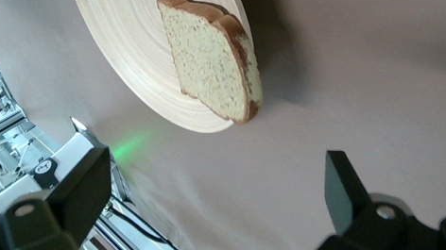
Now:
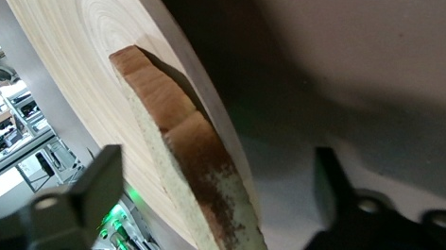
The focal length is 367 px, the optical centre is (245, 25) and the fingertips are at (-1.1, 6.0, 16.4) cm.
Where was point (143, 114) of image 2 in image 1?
[191, 22]
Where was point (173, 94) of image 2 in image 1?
[211, 9]
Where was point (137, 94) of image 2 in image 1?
[188, 11]
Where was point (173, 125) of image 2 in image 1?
[217, 18]
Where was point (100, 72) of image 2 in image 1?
[132, 20]
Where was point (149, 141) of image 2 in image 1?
[184, 48]
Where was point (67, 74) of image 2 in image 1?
[102, 24]
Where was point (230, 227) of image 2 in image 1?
[245, 62]
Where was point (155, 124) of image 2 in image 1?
[205, 19]
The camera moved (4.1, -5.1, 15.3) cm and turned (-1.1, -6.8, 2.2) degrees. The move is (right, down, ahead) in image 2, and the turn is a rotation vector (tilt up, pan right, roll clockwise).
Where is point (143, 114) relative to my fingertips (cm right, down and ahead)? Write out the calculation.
Same point in image 1: (191, 22)
Lens distortion: small
With the camera's turn undone = (191, 22) rotated by (1.1, 6.8, -2.2) degrees = (235, 16)
Disparity in y = 16 − 114 = -98 px
Pixels from centre = 16 − 25 = -9 px
Depth = (focal length × move down − pixels from centre × move ahead) / disparity = (367 × (-5.1) − (-9) × 15.3) / (-98) = (-1871.7 − (-137.7)) / (-98) = -1734 / (-98) = 17.7 cm
Right of the camera = (x − centre x) × depth / focal length = (143 − 245) × 17.7 / 367 = -4.9 cm
Down from the camera = (y − centre y) × depth / focal length = (114 − 25) × 17.7 / 367 = 4.3 cm
From the fingertips = (right, down, depth) − fingertips = (-4.9, 4.3, 17.7) − (-1.1, 6.0, 16.4) = (-3.8, -1.7, 1.3) cm
Is that point where the fingertips would close? no
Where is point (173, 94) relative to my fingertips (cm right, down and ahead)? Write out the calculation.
Same point in image 1: (211, 9)
Lens distortion: small
With the camera's turn undone = (211, 9) rotated by (1.1, 6.8, -2.2) degrees = (254, 2)
Disparity in y = 2 − 94 = -92 px
Pixels from centre = 2 − 25 = -23 px
Depth = (focal length × move down − pixels from centre × move ahead) / disparity = (367 × (-5.1) − (-23) × 15.3) / (-92) = (-1871.7 − (-351.9)) / (-92) = -1519.8 / (-92) = 16.5 cm
Right of the camera = (x − centre x) × depth / focal length = (173 − 245) × 16.5 / 367 = -3.2 cm
Down from the camera = (y − centre y) × depth / focal length = (94 − 25) × 16.5 / 367 = 3.1 cm
From the fingertips = (right, down, depth) − fingertips = (-3.2, 3.1, 16.5) − (-1.1, 6.0, 16.4) = (-2.1, -2.9, 0.1) cm
Is that point where the fingertips would close? no
